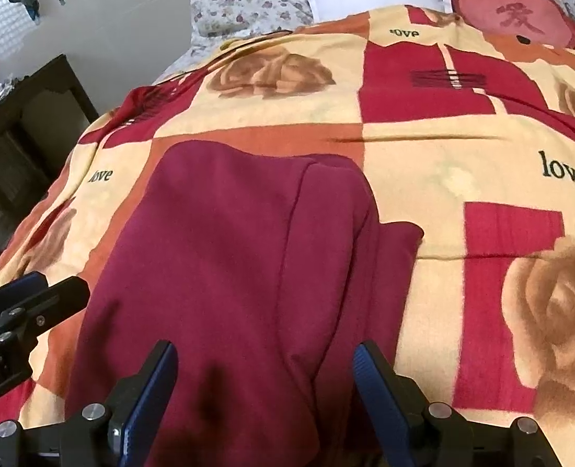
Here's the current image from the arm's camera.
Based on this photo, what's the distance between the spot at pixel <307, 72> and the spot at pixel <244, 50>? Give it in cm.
12.0 cm
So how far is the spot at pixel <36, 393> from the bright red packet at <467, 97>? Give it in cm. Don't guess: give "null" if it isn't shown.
null
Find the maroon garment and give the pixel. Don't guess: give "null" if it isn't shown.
<238, 270>
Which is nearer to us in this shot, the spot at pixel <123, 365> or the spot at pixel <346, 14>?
the spot at pixel <123, 365>
